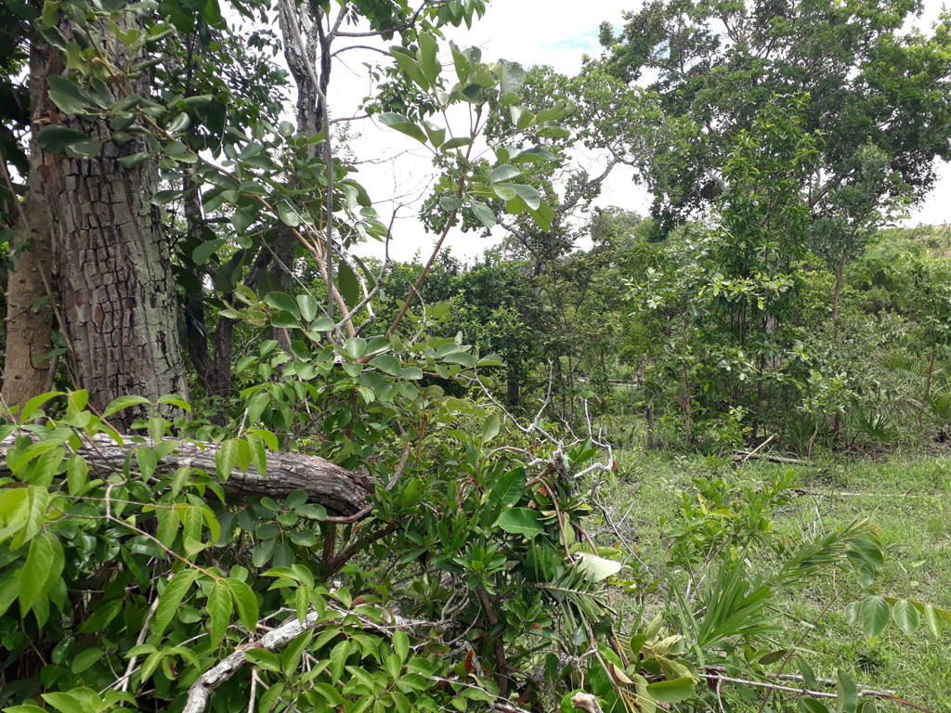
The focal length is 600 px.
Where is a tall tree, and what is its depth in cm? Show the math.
Position in the image: (109, 226)
Endpoints: (80, 14), (131, 420)
Span in the image = √((131 - 80)² + (420 - 14)²) = 409 px
True span ≈ 164.5 cm
Distance from the camera = focal length · true span / span in the image = 600 · 164.5 / 409 = 241.3 cm
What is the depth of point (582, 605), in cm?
199.6
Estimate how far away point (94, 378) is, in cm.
238.3
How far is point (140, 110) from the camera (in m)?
2.268
